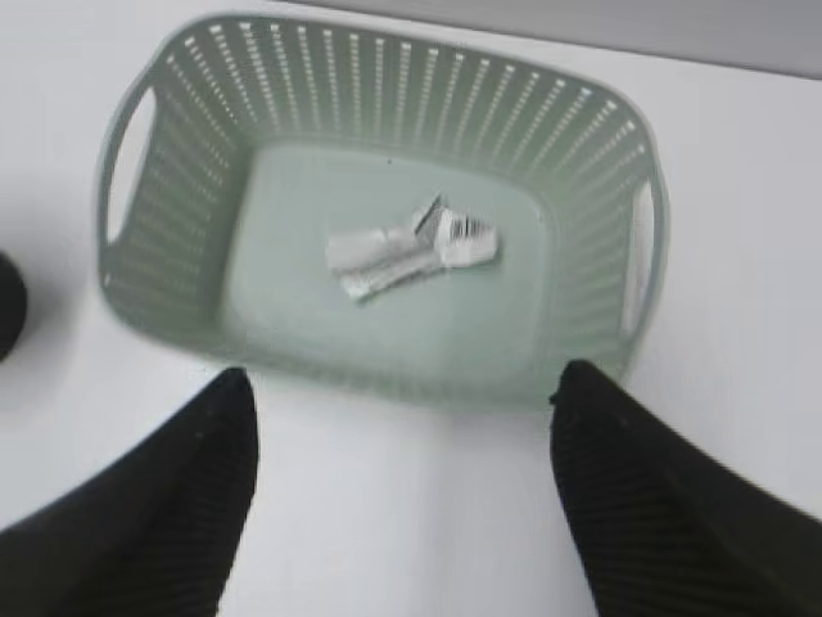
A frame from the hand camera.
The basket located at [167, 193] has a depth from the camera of 267 millimetres.
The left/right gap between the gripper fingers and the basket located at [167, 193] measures 98 millimetres left.
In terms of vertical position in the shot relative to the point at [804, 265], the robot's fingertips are further down.
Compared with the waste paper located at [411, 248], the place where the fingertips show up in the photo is lower.
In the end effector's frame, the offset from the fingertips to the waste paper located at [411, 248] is 6 millimetres right, 40 millimetres down and 192 millimetres forward.
